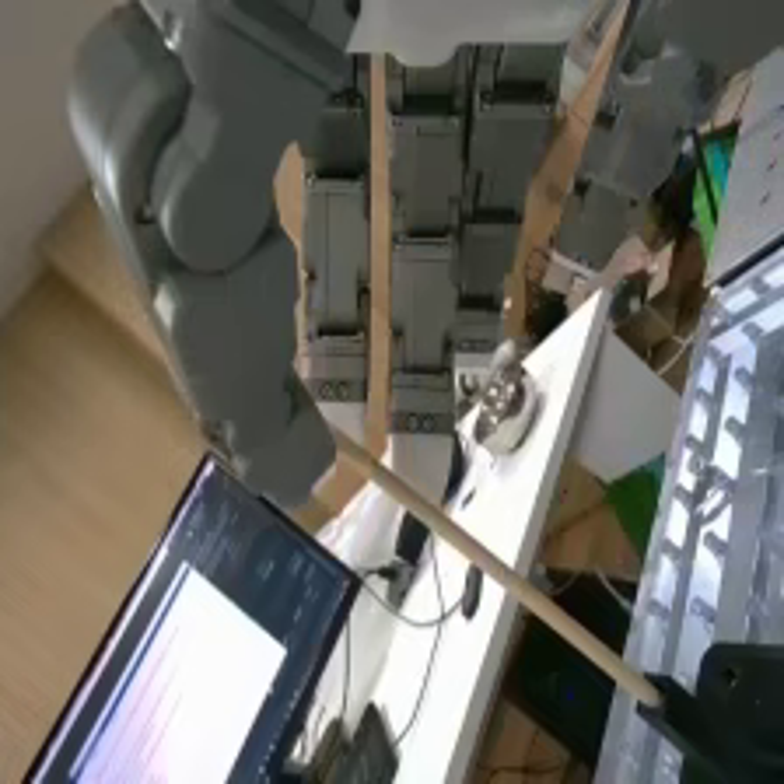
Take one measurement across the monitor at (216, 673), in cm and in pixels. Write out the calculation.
Actual size ≈ 33.1 cm
Edges: (118, 618), (304, 723)
Apparent size = √((304 - 118)² + (723 - 618)²) = 214 px
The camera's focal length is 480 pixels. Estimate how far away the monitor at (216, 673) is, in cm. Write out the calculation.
Depth = focal length · actual size / apparent size = 480 · 33.1 / 214 = 74.2 cm
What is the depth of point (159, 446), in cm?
245.1
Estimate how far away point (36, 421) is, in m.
2.348
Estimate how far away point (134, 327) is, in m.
2.396
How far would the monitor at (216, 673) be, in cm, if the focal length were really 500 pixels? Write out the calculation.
Depth = focal length · actual size / apparent size = 500 · 33.1 / 214 = 77.3 cm
